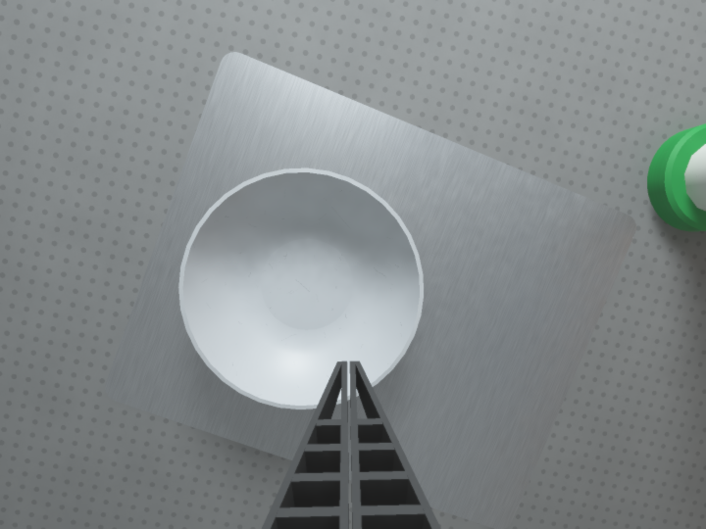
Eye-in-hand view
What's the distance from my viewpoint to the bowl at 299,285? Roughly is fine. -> Looks like 12 in.
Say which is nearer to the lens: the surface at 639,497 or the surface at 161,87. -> I'd say the surface at 161,87.
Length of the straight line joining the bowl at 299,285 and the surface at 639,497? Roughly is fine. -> Estimated: 15 in.
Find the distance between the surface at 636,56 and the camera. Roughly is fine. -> Roughly 12 in from the viewpoint.
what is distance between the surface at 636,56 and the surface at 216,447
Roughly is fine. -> They're about 19 in apart.
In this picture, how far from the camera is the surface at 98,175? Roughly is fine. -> Depth: 12 in.
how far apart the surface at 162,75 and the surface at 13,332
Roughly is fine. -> It's about 10 in.
